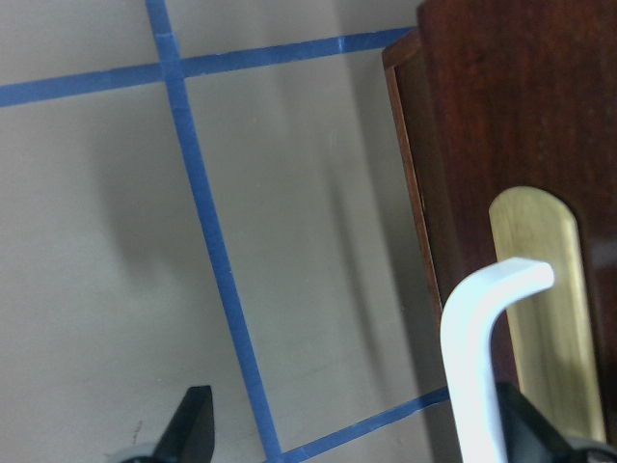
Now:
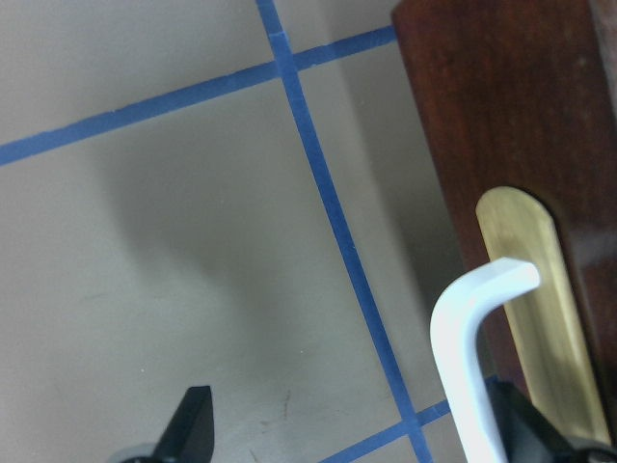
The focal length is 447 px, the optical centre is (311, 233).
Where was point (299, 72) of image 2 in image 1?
[186, 79]
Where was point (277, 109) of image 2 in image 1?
[156, 115]
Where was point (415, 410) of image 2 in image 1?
[282, 450]
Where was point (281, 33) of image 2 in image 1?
[169, 34]
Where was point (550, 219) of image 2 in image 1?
moved
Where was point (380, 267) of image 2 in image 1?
[257, 295]
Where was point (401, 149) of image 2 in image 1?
[292, 173]
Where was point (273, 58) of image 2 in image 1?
[157, 60]
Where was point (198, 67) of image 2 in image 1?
[68, 58]
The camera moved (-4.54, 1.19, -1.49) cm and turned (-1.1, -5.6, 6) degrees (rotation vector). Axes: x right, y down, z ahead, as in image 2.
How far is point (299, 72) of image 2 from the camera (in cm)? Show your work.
In image 1: (186, 79)
Lens distortion: small
With the camera's turn undone = (186, 79) rotated by (1.1, 5.6, -6) degrees = (216, 85)
Parallax in x = 216 - 299 = -83 px
Pixels from centre = 216 - 311 = -95 px
Depth = (focal length * move right - pixels from centre * move ahead) / parallax = (447 * (-4.54) - (-95) * (-1.49)) / (-83) = (-2029.38 - 141.55) / (-83) = -2170.93 / (-83) = 26.2 cm
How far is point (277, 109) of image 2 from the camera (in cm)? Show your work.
In image 1: (156, 115)
Lens distortion: small
With the camera's turn undone = (156, 115) rotated by (1.1, 5.6, -6) degrees = (191, 124)
Parallax in x = 191 - 277 = -86 px
Pixels from centre = 191 - 311 = -120 px
Depth = (focal length * move right - pixels from centre * move ahead) / parallax = (447 * (-4.54) - (-120) * (-1.49)) / (-86) = (-2029.38 - 178.8) / (-86) = -2208.18 / (-86) = 25.7 cm
